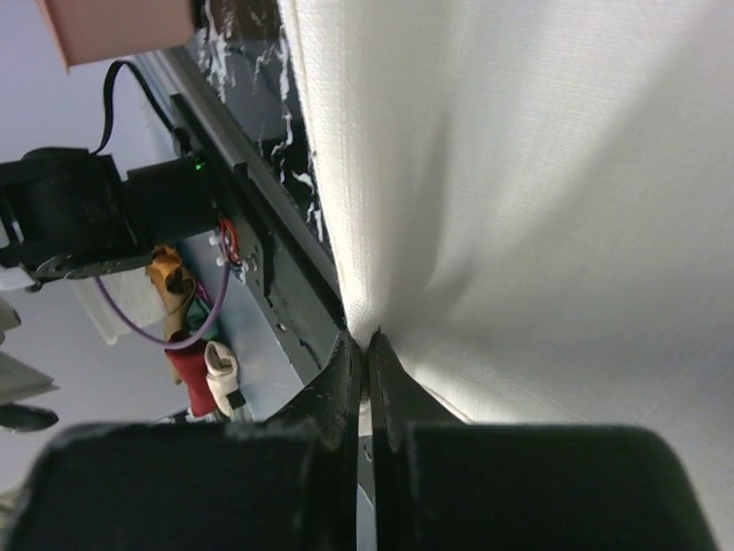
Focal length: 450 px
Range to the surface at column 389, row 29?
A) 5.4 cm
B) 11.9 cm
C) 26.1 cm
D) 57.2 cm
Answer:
B) 11.9 cm
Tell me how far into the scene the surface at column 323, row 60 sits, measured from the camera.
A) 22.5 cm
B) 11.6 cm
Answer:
B) 11.6 cm
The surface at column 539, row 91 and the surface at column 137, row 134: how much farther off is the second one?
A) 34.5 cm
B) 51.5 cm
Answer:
B) 51.5 cm
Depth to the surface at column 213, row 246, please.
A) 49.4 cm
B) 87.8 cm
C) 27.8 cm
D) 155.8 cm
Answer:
A) 49.4 cm
